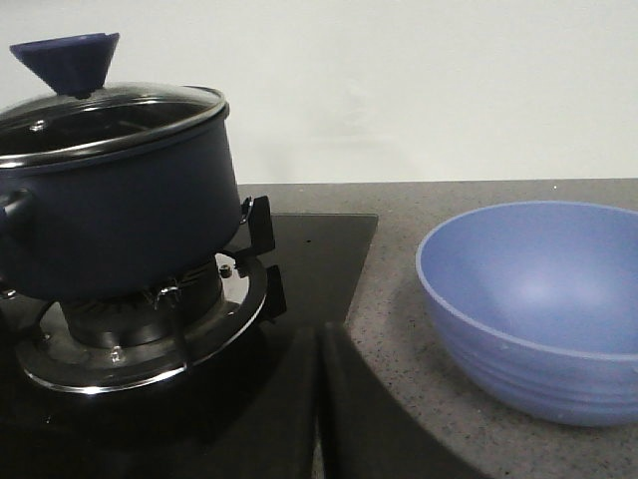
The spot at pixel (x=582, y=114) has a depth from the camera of 0.511 meters.
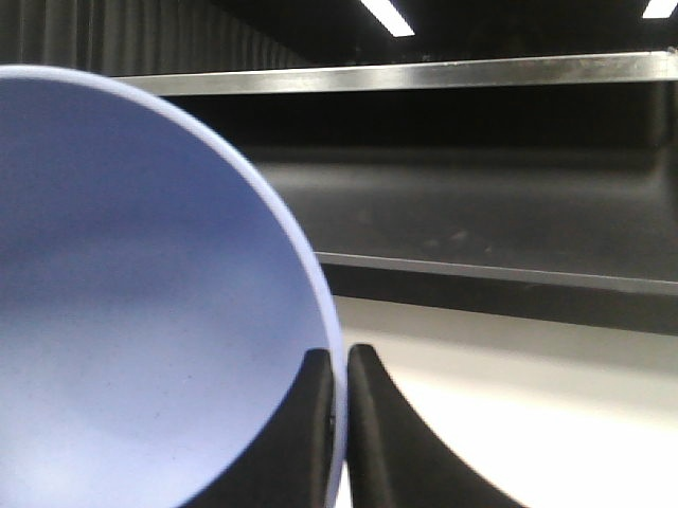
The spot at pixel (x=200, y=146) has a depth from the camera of 0.132 meters.
